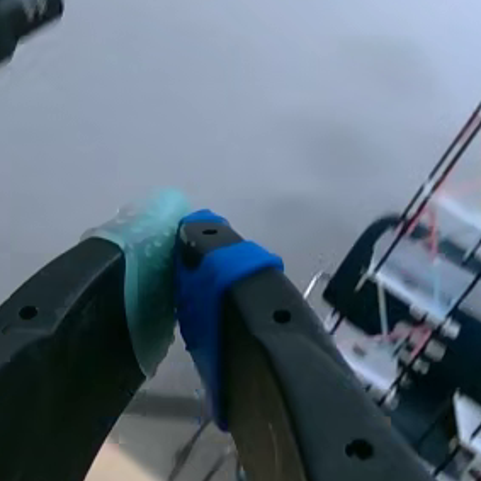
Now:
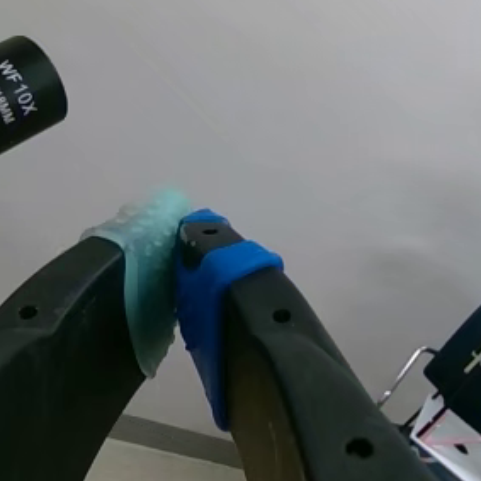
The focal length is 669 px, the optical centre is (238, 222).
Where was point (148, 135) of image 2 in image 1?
[51, 102]
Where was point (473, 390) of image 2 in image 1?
[363, 301]
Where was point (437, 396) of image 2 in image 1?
[335, 312]
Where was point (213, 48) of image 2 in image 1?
[105, 16]
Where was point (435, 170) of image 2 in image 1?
[313, 116]
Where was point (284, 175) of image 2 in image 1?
[180, 131]
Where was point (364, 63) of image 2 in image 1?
[242, 22]
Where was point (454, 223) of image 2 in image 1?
[334, 163]
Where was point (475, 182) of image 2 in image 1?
[348, 124]
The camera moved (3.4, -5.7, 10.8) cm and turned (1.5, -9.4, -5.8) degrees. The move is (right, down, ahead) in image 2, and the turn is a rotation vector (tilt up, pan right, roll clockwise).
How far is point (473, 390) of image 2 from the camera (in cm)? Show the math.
Same point in image 1: (363, 301)
Lens distortion: small
Without the rotation = (363, 301) rotated by (-1.5, 9.4, 5.8) degrees = (472, 341)
Disparity in y = 341 - 390 = -49 px
Pixels from centre = 341 - 222 = 119 px
Depth = (focal length × move down - pixels from centre × move ahead) / disparity = (669 × (-5.7) - 119 × 10.8) / (-49) = (-3813.3 - 1285.2) / (-49) = -5098.5 / (-49) = 104.1 cm
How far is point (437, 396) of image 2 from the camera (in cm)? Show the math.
Same point in image 1: (335, 312)
Lens distortion: small
Without the rotation = (335, 312) rotated by (-1.5, 9.4, 5.8) degrees = (440, 349)
Disparity in y = 349 - 396 = -47 px
Pixels from centre = 349 - 222 = 127 px
Depth = (focal length × move down - pixels from centre × move ahead) / disparity = (669 × (-5.7) - 127 × 10.8) / (-47) = (-3813.3 - 1371.6) / (-47) = -5184.9 / (-47) = 110.3 cm
